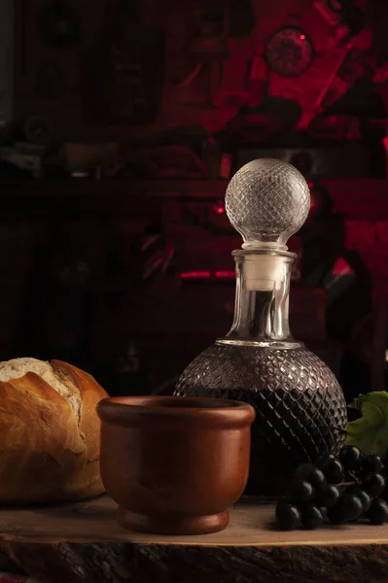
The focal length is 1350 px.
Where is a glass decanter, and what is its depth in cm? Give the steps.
Position in the image: (267, 336)
Opposite edges: (256, 161), (279, 494)
Size in the image = √((279 − 256)² + (494 − 161)²) = 334 px
True size ≈ 24.2 cm
Depth = focal length × true size / size in the image = 1350 × 24.2 / 334 = 97.8 cm
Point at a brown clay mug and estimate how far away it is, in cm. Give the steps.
Position in the image: (175, 461)
Opposite edges: (101, 455), (247, 466)
Size in the image = √((247 − 101)² + (466 − 455)²) = 146 px
True size ≈ 9.0 cm
Depth = focal length × true size / size in the image = 1350 × 9.0 / 146 = 83.2 cm
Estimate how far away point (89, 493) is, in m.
0.95
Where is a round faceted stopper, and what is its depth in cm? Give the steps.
Position in the image: (267, 202)
Opposite edges: (256, 247), (278, 160)
Size in the image = √((278 − 256)² + (247 − 160)²) = 90 px
True size ≈ 6.7 cm
Depth = focal length × true size / size in the image = 1350 × 6.7 / 90 = 100.5 cm
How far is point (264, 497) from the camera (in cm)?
96.0
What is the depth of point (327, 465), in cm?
90.4
